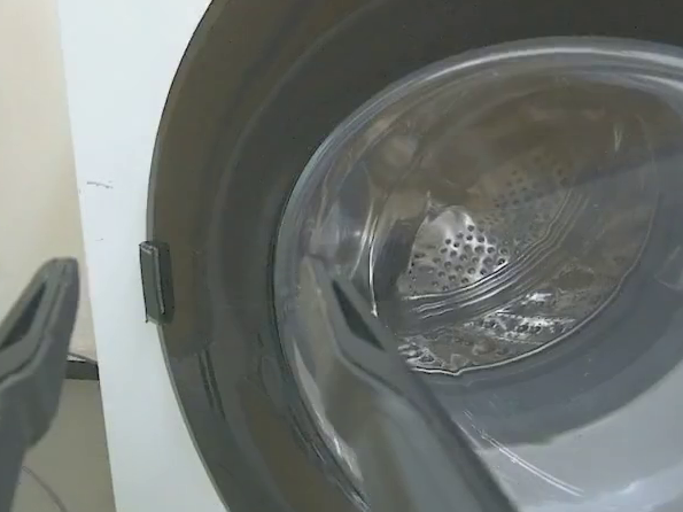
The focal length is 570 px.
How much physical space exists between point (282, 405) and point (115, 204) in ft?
0.653

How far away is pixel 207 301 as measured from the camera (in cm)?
39.5

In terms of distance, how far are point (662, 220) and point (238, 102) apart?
319 millimetres

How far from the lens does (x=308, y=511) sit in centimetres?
42.8

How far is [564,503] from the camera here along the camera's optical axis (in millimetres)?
513

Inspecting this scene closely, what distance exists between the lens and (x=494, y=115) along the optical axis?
0.421m

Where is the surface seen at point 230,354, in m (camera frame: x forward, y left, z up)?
(0.413, 0.082, -0.074)

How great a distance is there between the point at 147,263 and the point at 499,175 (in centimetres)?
26.7

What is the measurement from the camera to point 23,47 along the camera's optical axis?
2.735 ft

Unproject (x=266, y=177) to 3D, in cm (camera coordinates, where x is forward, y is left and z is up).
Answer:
(37.6, 5.0, 5.2)

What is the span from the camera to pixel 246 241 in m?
0.389

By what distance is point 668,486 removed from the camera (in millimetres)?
506

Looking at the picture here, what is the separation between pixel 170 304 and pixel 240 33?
18.7 centimetres

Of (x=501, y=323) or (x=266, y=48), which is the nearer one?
(x=266, y=48)

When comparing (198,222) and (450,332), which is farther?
(450,332)

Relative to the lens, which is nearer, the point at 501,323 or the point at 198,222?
the point at 198,222

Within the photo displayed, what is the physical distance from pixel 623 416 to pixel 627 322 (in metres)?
0.073

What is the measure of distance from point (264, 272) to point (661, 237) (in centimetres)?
28.9

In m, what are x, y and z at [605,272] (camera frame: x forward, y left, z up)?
(0.489, -0.198, -0.013)

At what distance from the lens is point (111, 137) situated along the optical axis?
37.0 cm

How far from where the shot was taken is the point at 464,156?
17.35 inches
